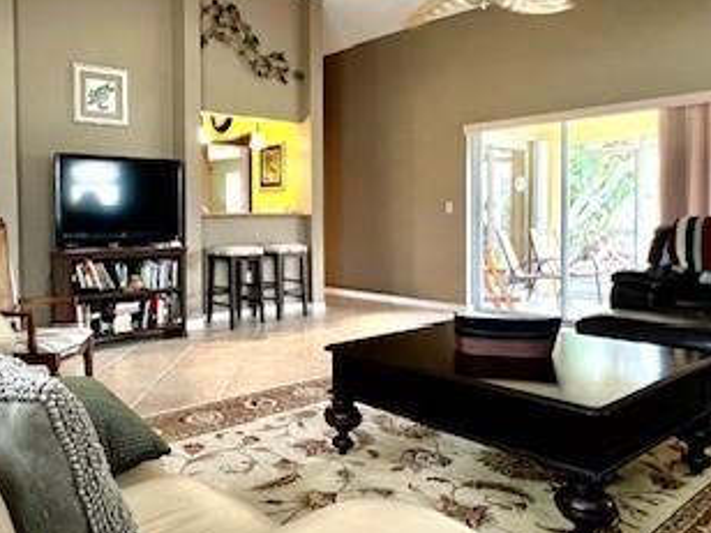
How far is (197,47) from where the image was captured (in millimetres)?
5654

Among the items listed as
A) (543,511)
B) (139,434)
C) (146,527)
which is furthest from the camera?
(543,511)

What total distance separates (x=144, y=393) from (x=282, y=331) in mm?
2119

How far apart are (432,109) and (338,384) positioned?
15.9 feet

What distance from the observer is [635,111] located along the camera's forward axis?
19.3 feet

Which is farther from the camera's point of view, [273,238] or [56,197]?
[273,238]

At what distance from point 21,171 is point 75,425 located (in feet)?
15.2

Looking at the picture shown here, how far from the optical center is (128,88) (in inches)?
214

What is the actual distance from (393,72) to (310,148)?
1.48m

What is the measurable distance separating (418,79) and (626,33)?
2.09m

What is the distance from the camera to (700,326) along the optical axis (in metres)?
3.47

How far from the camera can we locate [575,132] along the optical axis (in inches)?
268

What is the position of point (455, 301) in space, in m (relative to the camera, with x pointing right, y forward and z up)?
(0.93, 7.11, -0.33)

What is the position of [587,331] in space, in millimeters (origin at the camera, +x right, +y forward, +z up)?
(1126, 3727, -316)

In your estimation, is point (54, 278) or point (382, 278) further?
point (382, 278)

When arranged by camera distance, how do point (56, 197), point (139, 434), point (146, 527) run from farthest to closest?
point (56, 197), point (139, 434), point (146, 527)

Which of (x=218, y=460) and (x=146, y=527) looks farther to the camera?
(x=218, y=460)

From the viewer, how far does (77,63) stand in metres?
5.08

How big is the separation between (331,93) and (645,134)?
338 cm

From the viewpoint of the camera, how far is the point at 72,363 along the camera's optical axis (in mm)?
4407

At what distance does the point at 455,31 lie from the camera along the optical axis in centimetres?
690

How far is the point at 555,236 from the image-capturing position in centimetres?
698

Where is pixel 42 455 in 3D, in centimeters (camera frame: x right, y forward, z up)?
(-41, 83, -24)
